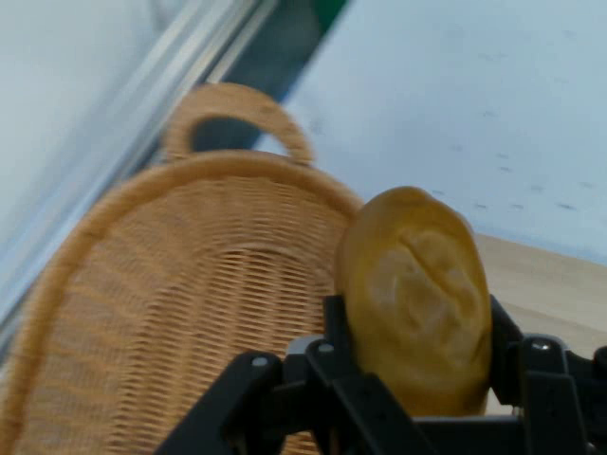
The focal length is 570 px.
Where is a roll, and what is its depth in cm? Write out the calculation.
Location: (416, 295)
Opposite edges: (350, 328), (486, 285)
Apparent size = sqrt((486 - 350)**2 + (328 - 285)**2) = 143 px
Actual size ~ 4.0 cm
Distance from the camera = focal length * actual size / apparent size = 570 * 4.0 / 143 = 15.9 cm
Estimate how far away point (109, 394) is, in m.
0.398
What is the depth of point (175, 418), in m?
0.392
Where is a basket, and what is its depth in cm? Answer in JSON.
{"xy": [143, 303], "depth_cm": 42.7}
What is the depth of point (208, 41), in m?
0.553
